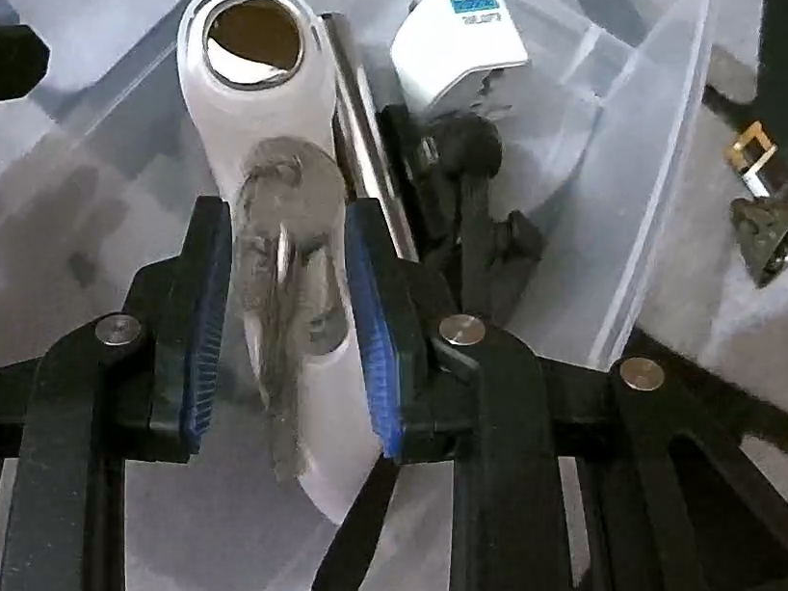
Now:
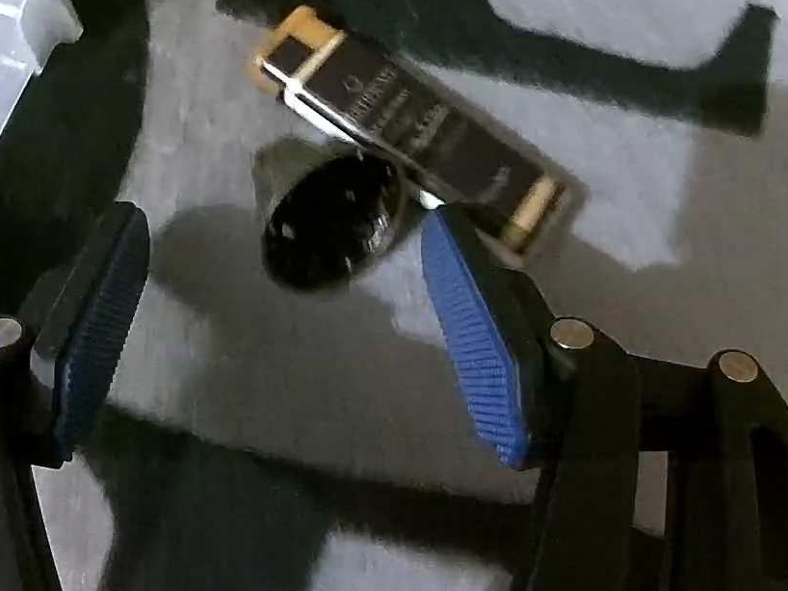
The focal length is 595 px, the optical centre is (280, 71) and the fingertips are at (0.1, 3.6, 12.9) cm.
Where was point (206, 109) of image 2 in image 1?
[702, 167]
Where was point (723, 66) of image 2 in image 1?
out of view
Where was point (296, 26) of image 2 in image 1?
[756, 133]
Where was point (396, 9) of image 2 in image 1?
[784, 134]
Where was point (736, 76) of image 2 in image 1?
out of view
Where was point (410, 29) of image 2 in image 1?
out of view
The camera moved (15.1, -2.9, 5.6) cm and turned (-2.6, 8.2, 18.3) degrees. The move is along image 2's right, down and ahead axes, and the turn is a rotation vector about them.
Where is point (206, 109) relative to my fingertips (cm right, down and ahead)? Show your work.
In image 1: (702, 167)
Lens distortion: too large to triangulate
Depth by eye: about 14.4 cm
Right of the camera = (x - centre x) * depth / focal length = (206 - 280) * 14.4 / 595 = -1.8 cm
Down from the camera = (y - centre y) * depth / focal length = (109 - 71) * 14.4 / 595 = 0.9 cm
From the fingertips = (right, down, depth) - fingertips = (-1.8, 0.9, 14.4) - (0.1, 3.6, 12.9) = (-1.9, -2.7, 1.5) cm
Between the fingers? no
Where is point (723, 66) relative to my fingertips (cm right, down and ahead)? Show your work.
In image 1: out of view, so can't triangulate
Depth by eye: about 14.2 cm
Right of the camera: about 13.3 cm
Down from the camera: about -0.2 cm
From the fingertips = (right, down, depth) - fingertips = (13.3, -0.2, 14.2) - (0.1, 3.6, 12.9) = (13.2, -3.8, 1.3) cm
Between the fingers? no
